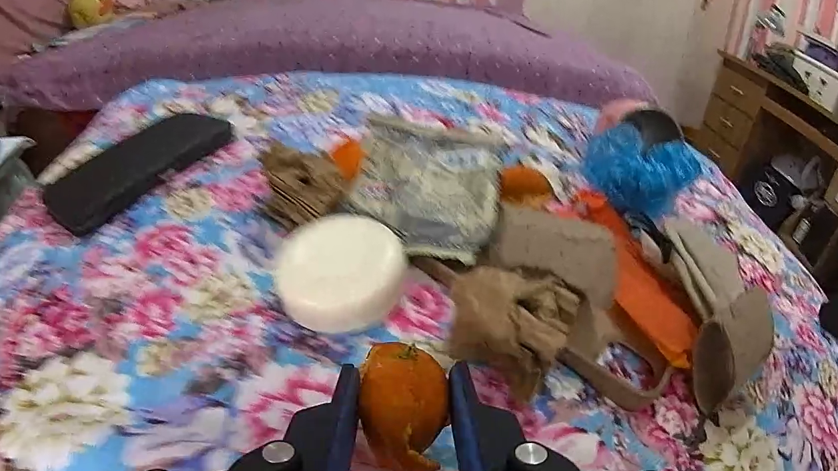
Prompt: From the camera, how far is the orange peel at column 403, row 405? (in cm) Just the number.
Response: 10.4

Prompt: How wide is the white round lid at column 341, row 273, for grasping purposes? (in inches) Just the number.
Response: 2.3

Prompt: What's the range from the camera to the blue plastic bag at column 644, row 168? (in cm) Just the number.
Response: 24.8

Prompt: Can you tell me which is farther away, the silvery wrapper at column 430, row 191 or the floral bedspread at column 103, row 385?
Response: silvery wrapper

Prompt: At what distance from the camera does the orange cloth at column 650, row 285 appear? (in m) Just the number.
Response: 0.207

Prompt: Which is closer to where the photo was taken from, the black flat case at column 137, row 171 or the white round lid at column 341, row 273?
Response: white round lid

